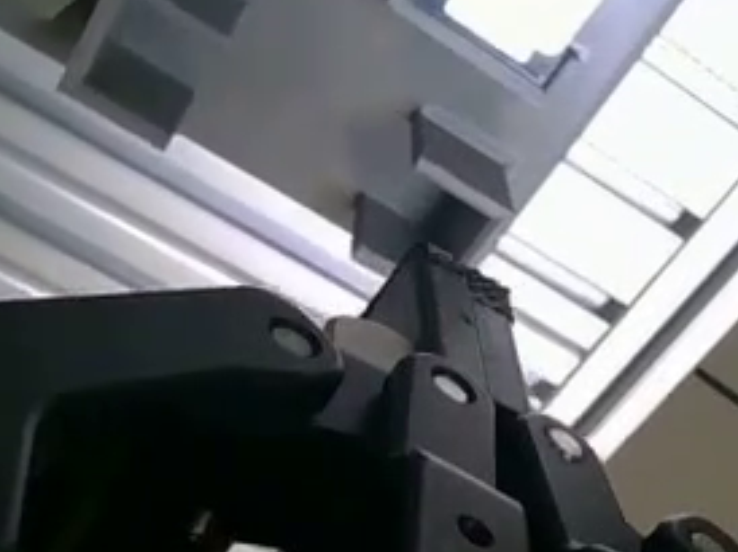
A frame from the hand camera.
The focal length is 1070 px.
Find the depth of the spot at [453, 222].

About 33.3cm.

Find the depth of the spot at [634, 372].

About 38.4cm.

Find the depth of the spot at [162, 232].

About 36.1cm.

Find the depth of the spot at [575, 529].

About 10.5cm.

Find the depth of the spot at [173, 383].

About 9.2cm.

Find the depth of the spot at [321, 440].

About 10.7cm.

